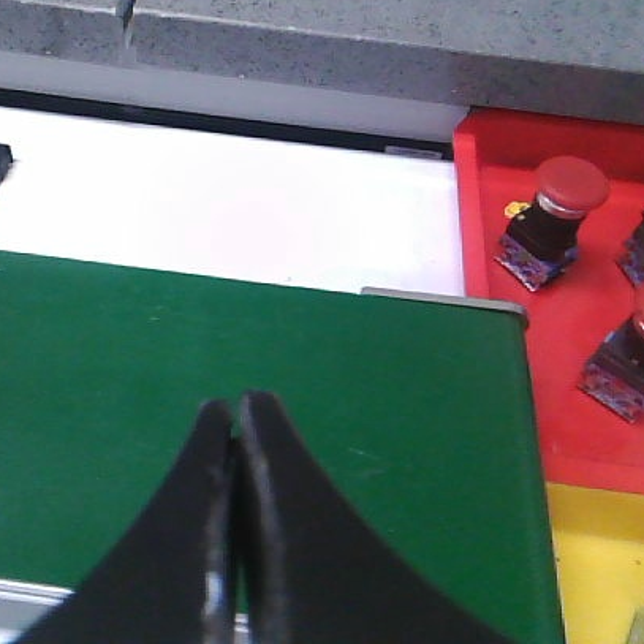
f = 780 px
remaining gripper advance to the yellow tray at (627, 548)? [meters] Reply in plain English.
The along-axis distance from the fingertips to the yellow tray at (627, 548) works out to 0.197 m.

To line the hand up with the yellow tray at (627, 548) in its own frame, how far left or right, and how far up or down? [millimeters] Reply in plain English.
In the gripper's own frame, pointing the fingers straight at the yellow tray at (627, 548) calls for a shift of 180 mm right and 189 mm down.

